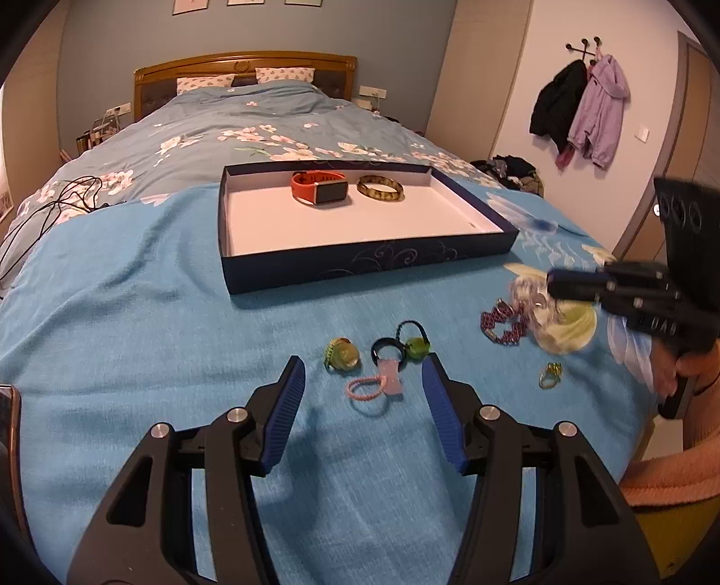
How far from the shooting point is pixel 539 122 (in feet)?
4.032

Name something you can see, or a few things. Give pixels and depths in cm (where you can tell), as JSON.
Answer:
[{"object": "amber bangle", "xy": [381, 188]}, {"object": "pink hair tie", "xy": [374, 386]}, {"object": "dark red bead bracelet", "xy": [502, 326]}, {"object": "small green ring", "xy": [550, 376]}, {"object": "orange watch", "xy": [319, 186], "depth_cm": 27.2}, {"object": "green hair ties", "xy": [343, 355]}]

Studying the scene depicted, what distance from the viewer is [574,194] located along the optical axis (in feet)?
4.095

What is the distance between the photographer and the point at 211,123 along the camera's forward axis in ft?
2.324

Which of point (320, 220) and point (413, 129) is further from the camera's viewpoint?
point (413, 129)

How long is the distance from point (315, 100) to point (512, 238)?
169.0 centimetres

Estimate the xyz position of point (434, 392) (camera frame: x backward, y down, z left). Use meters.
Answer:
(-0.102, 0.040, -0.028)

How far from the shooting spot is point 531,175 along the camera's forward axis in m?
1.438

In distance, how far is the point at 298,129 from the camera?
886 millimetres

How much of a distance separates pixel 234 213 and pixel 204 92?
1.822 meters

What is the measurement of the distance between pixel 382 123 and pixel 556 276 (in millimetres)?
1353

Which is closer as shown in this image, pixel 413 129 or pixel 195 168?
pixel 195 168

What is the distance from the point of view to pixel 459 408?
0.261 ft

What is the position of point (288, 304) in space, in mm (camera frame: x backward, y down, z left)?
(-181, 9, 50)

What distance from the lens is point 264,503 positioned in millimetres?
90

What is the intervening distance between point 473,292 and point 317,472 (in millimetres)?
186

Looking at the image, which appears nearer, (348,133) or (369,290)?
(369,290)

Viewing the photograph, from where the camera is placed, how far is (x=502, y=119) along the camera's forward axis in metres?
1.593
